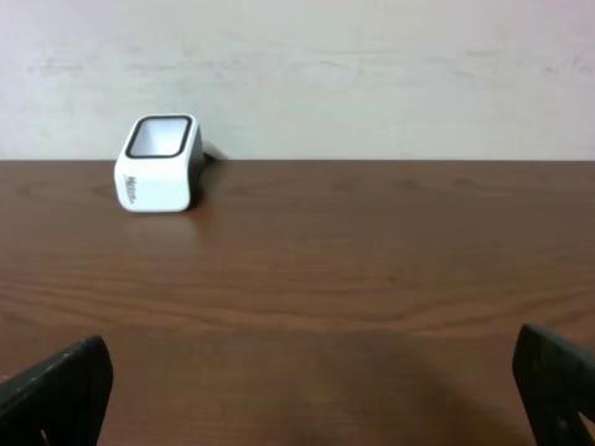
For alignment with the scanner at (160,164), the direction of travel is left.
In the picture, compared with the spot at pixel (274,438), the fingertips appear higher.
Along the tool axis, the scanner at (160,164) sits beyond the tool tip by 37 cm.
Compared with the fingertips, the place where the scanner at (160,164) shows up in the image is higher.
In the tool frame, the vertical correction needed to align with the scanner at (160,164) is 6 cm down.
